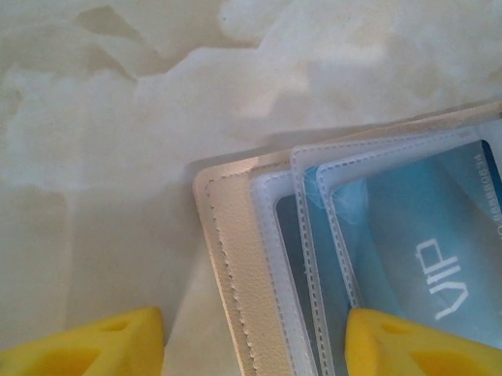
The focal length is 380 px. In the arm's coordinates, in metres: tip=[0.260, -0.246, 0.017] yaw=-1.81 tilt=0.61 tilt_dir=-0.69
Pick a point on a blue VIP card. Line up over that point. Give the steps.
Blue VIP card: at (430, 237)
Spot straight below the gripper: (248, 322)
Gap right in the image ≈ 0.051 m
Gap up in the image ≈ 0.022 m
Image right, in the arm's axes = (cos(yaw), sin(yaw)) = (cos(-1.81), sin(-1.81)) = (-0.237, -0.972)
Image up, in the arm's axes = (-sin(yaw), cos(yaw)) = (0.972, -0.237)
Move = gap right × image right + gap up × image up = 0.051 × (-0.237, -0.972) + 0.022 × (0.972, -0.237) = (0.009, -0.055) m
New position = tip + move = (0.260, -0.246) + (0.009, -0.055) = (0.269, -0.301) m
Distance to move = √(0.009² + (-0.055)²) = 0.056 m
Lined up to begin with (within 0.02 m)? 0.056 ≥ 0.02, so no
